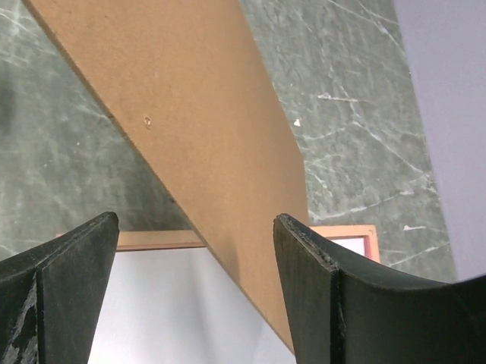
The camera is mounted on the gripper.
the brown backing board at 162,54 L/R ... Left
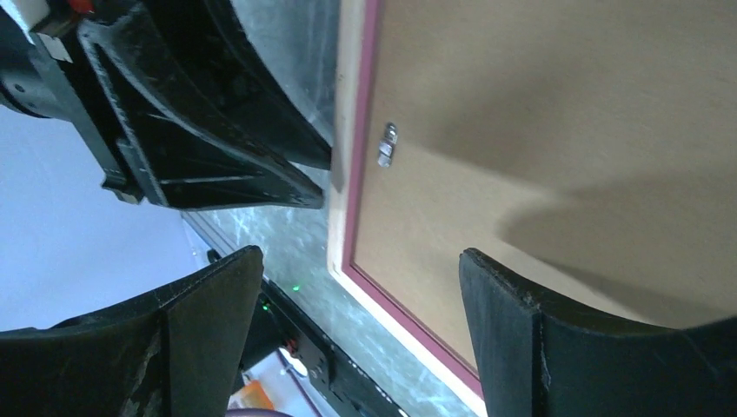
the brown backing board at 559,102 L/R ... Right
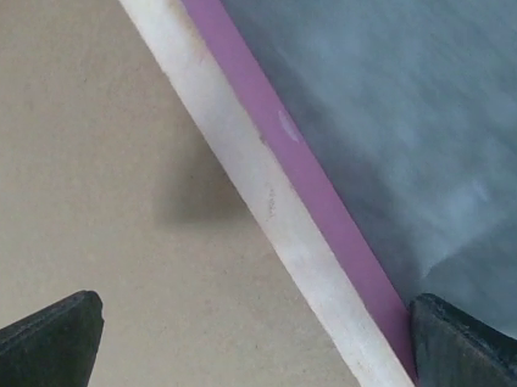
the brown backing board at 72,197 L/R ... Left
